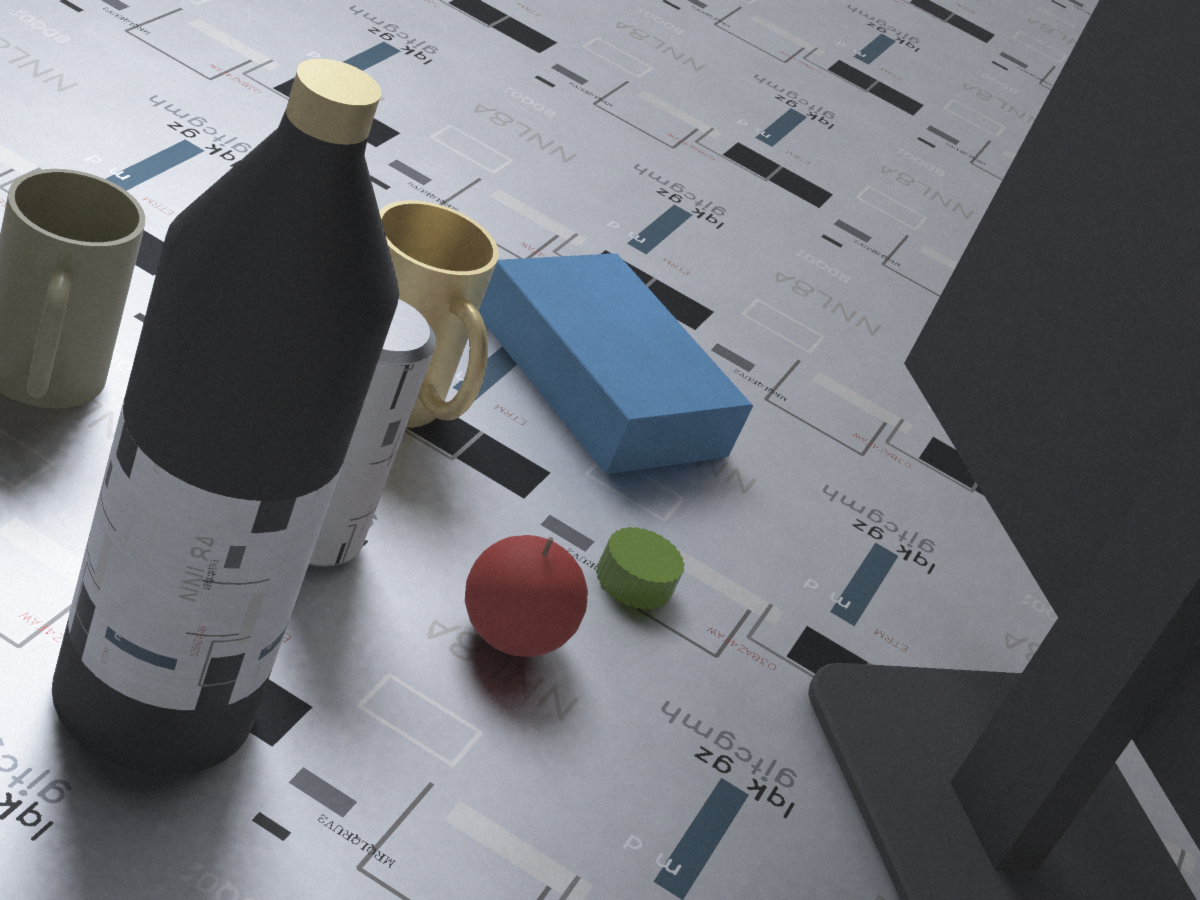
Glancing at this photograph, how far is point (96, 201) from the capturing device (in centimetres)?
97.6

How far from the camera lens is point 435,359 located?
41.00 inches

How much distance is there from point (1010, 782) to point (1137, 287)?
0.242 meters

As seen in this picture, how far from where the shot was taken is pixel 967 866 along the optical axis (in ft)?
3.054

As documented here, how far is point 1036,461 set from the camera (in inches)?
38.53

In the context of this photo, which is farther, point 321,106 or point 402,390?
point 402,390

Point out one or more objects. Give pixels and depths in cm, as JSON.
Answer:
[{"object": "cap", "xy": [640, 568], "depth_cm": 100.8}, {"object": "mug", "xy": [63, 284], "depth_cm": 91.4}]

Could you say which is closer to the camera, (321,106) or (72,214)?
(321,106)

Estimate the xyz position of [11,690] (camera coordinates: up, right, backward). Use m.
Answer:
(-0.102, -0.249, -0.827)

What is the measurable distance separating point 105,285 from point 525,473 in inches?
9.97

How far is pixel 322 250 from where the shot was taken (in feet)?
2.249

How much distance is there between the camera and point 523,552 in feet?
3.048

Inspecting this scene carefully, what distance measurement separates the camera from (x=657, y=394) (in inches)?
43.41

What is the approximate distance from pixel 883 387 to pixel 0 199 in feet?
1.845

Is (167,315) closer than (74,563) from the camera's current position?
Yes

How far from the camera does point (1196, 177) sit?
891mm

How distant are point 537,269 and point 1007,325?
29.5cm

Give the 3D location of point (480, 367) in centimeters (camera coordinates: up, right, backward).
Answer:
(4.3, -6.2, -101.0)
